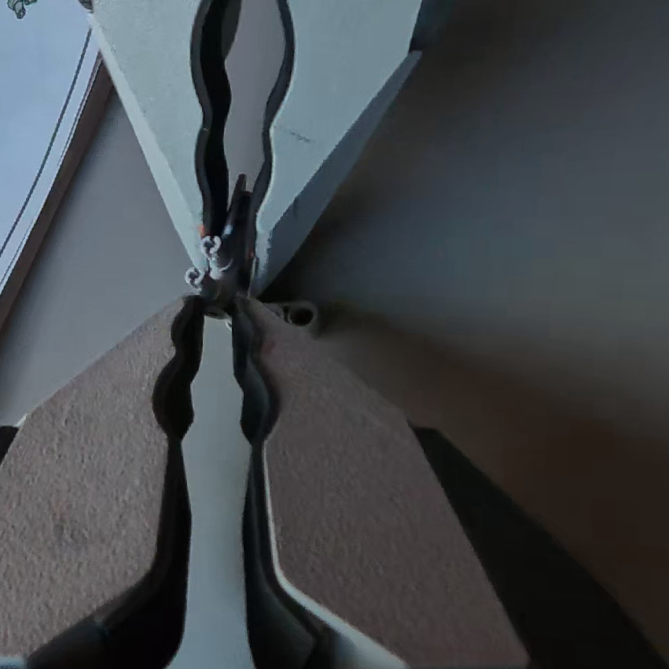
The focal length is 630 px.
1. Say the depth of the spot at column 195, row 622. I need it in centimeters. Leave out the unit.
14
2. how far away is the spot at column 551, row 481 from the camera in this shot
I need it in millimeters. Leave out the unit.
140
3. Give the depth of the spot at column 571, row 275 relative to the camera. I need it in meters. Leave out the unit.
0.15
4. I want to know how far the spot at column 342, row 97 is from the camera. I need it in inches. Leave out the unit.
5
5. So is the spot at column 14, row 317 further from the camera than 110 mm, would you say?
Yes.
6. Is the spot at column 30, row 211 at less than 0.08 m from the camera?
No.
